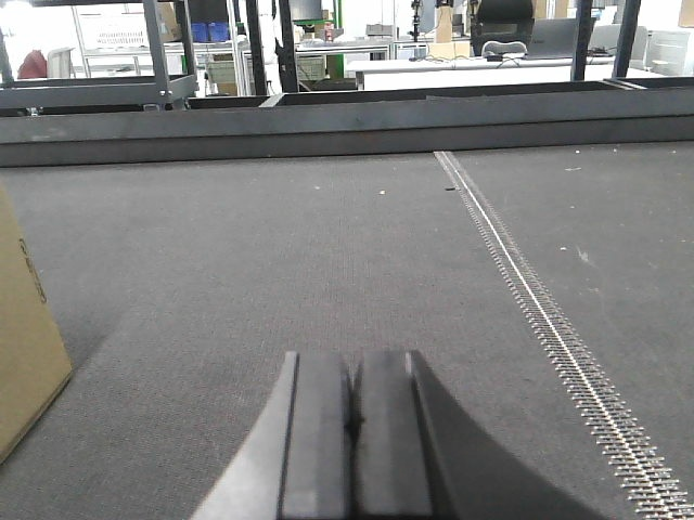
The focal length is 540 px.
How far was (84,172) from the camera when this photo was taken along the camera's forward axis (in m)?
0.894

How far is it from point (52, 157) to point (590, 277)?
2.916 ft

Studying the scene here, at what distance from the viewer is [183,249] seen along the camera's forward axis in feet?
1.842

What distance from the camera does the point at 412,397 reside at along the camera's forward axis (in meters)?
0.095

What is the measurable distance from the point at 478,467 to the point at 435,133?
0.864m

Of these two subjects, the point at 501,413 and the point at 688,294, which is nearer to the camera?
the point at 501,413

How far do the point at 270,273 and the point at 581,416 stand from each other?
0.938 ft

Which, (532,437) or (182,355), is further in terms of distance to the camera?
(182,355)

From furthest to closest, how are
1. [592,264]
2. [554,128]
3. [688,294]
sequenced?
[554,128], [592,264], [688,294]

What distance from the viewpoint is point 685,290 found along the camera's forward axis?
17.27 inches

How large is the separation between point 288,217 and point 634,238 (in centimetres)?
37.0

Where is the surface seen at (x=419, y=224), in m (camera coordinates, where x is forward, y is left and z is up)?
(0.595, -0.081, 0.020)

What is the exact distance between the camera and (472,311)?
418mm

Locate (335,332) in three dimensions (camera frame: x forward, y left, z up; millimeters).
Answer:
(396, 8, -66)

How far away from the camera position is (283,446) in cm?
8.3

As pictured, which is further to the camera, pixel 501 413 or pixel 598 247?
pixel 598 247

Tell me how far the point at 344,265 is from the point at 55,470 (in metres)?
0.284

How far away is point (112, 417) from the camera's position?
0.320m

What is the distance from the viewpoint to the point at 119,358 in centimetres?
37.8

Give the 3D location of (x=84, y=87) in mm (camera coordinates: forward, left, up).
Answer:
(1640, 795, 472)

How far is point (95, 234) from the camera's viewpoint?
61.5cm

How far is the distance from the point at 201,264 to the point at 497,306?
0.914 ft

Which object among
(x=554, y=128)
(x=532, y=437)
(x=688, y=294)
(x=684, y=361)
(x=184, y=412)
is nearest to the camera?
(x=532, y=437)
